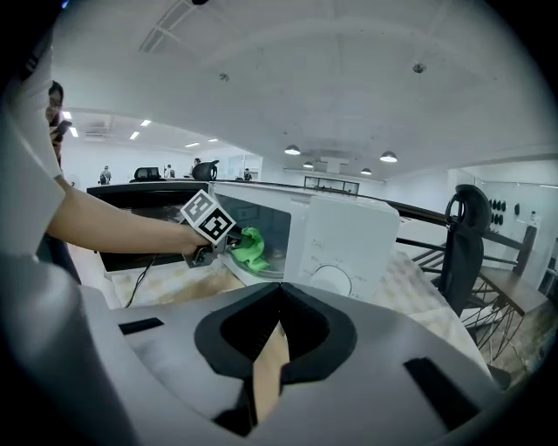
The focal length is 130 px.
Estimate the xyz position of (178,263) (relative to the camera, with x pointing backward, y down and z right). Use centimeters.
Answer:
(-35.0, 15.0, -33.1)

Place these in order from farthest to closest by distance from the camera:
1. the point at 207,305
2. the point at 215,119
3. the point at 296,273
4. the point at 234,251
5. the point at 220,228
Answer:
the point at 215,119
the point at 234,251
the point at 220,228
the point at 296,273
the point at 207,305

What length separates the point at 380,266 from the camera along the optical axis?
0.089 metres

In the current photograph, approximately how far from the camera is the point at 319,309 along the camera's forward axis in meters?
0.064

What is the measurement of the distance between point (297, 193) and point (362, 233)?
102 mm

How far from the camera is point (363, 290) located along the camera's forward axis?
0.099 metres

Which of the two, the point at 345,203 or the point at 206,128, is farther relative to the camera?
the point at 206,128

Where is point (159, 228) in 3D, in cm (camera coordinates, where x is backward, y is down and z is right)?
(-19.0, 2.1, -22.3)

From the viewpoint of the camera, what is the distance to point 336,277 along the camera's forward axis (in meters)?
0.109

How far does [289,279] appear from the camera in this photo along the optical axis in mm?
203

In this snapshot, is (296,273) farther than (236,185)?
No

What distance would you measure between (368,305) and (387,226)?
59 mm

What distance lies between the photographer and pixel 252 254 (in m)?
0.350

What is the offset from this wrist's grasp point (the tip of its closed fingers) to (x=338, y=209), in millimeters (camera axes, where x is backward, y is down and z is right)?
(-4, -60, 59)

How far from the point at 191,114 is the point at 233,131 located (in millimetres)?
1308

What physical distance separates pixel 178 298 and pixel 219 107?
374.1 centimetres

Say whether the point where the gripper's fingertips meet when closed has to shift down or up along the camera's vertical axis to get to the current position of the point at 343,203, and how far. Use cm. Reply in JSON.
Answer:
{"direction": "up", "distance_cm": 6.5}

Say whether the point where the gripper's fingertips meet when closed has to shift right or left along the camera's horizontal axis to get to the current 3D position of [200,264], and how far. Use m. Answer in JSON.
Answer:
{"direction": "left", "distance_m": 0.181}

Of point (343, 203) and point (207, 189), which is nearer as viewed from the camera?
point (343, 203)

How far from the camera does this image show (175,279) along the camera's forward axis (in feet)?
0.957

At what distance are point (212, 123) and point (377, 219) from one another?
13.727 ft

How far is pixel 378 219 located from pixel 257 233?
1.060 ft

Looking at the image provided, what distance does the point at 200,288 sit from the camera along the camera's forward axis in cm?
28.3

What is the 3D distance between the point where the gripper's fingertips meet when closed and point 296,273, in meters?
0.096

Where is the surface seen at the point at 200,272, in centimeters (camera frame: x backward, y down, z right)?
(-33.7, 16.2, -23.5)

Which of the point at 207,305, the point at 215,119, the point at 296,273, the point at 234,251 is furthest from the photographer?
the point at 215,119

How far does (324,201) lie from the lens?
0.119 m
